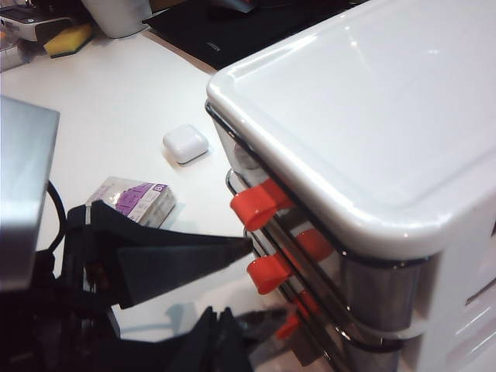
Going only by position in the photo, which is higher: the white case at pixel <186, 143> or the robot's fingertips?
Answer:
the white case at pixel <186, 143>
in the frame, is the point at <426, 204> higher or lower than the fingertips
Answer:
higher
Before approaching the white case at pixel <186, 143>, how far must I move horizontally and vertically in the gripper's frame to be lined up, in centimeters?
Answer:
7.0 cm to the left, 8.3 cm down
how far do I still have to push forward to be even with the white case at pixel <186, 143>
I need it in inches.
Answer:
11.5 in
